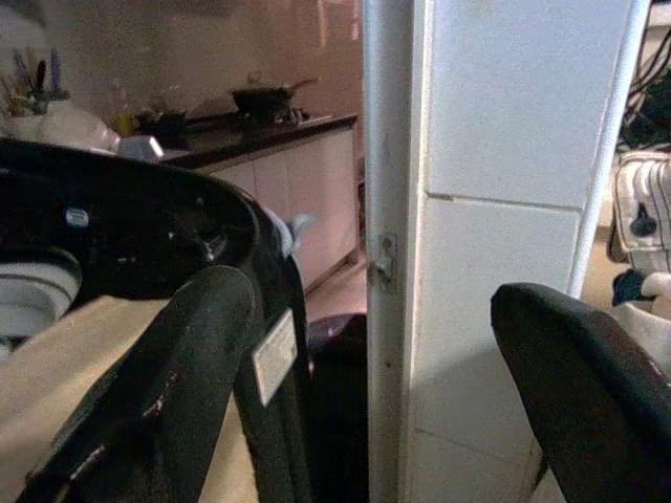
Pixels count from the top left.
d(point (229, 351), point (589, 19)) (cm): 31
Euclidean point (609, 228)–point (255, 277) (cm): 29
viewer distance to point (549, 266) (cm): 35
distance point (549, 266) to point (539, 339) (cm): 30
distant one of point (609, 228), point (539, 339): point (609, 228)
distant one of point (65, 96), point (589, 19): point (65, 96)
